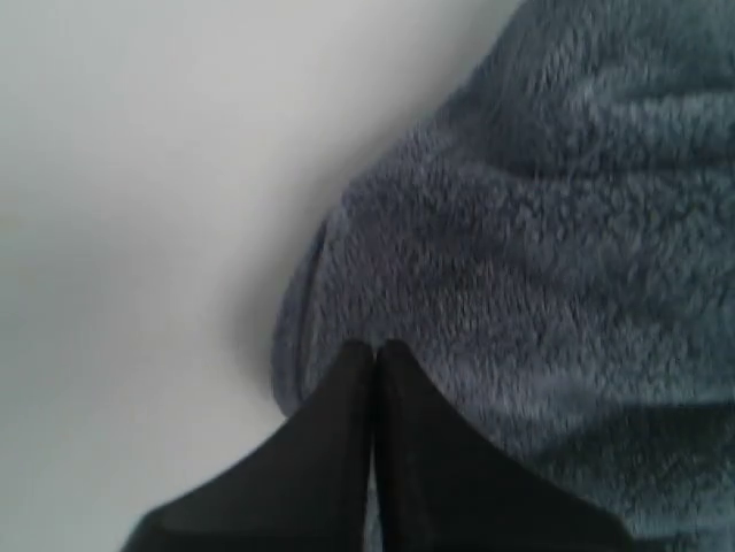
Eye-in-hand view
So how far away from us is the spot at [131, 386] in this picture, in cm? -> 21.4 centimeters
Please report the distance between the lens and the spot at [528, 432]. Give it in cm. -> 16.9 centimeters
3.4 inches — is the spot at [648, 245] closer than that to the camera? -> no
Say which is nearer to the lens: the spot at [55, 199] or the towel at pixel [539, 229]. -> the towel at pixel [539, 229]
